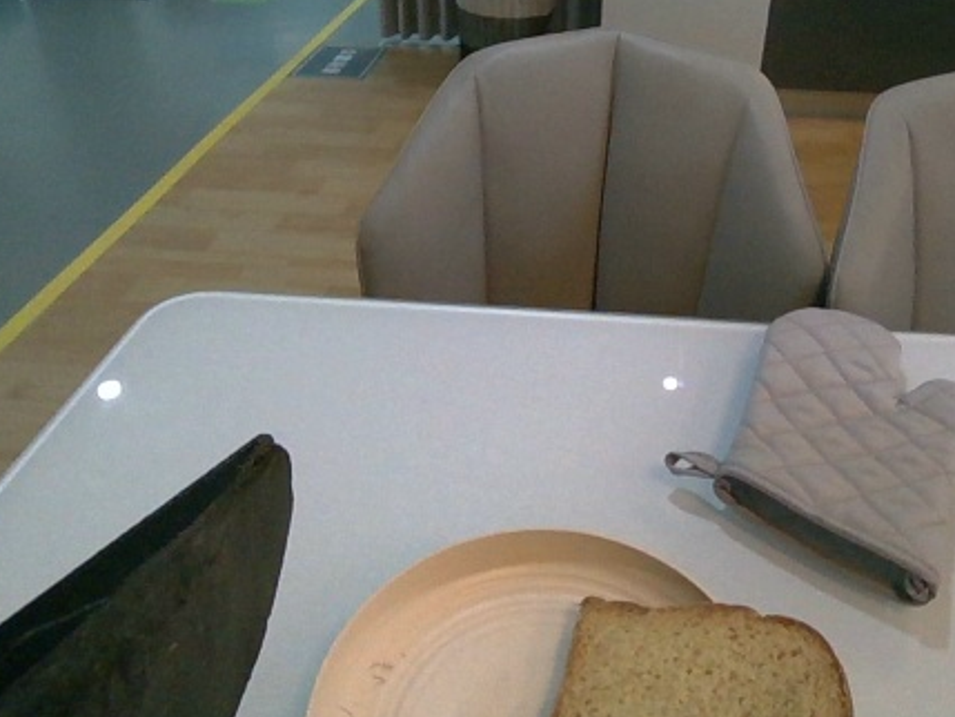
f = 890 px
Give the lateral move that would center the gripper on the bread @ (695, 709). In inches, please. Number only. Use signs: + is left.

-1.9

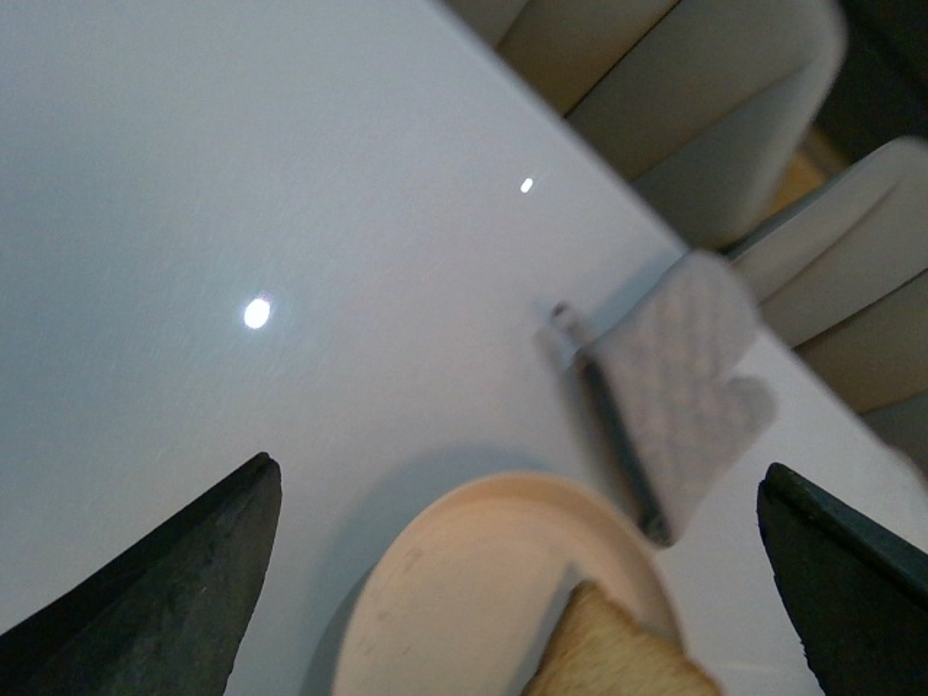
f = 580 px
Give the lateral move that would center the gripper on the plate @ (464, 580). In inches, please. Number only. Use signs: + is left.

0.3

